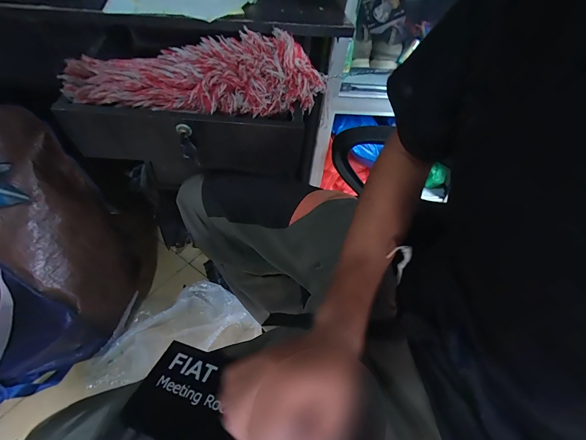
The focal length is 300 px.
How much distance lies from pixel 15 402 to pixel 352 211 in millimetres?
879

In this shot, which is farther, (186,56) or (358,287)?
(186,56)

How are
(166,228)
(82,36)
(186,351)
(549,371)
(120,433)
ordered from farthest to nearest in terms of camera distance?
(166,228) > (82,36) > (186,351) > (120,433) > (549,371)

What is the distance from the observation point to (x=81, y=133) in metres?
0.408

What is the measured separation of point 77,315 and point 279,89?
0.632 meters

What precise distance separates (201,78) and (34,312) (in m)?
0.663

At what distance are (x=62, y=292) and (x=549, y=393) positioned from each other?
792mm

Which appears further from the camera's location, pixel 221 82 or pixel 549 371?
pixel 221 82

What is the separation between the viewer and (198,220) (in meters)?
0.495

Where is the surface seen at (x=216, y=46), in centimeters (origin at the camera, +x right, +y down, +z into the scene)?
(-10.2, -23.1, 40.3)

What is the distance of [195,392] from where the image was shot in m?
0.296

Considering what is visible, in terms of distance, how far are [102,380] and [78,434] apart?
547 mm

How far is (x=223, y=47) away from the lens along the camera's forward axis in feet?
1.333

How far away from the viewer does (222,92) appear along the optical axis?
411 mm

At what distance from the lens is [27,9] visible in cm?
44.9

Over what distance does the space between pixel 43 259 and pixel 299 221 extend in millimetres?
543

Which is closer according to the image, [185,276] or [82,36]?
[82,36]

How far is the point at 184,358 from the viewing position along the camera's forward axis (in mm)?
324

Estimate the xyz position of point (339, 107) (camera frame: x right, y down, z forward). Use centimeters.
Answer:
(12.2, -29.4, 78.6)

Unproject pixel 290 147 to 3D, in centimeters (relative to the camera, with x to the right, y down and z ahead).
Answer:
(-0.5, -13.8, 57.8)

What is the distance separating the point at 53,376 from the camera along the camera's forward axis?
0.738m

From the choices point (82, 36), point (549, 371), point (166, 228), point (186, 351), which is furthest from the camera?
point (166, 228)

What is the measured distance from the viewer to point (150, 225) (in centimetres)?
99.5
